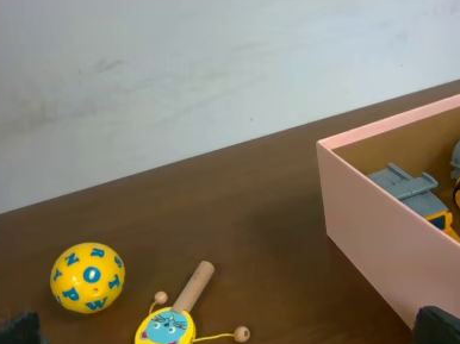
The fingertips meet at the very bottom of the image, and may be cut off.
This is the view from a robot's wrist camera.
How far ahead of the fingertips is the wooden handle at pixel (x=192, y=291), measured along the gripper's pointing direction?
~19.8 centimetres
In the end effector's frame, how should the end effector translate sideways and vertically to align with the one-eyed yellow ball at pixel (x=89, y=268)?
12.2 centimetres left, 13.2 centimetres down
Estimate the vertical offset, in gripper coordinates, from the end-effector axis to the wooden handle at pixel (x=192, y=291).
15.6 centimetres down
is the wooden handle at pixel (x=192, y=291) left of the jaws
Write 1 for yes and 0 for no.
1
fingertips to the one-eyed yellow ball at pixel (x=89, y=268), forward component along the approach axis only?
~19.8 centimetres
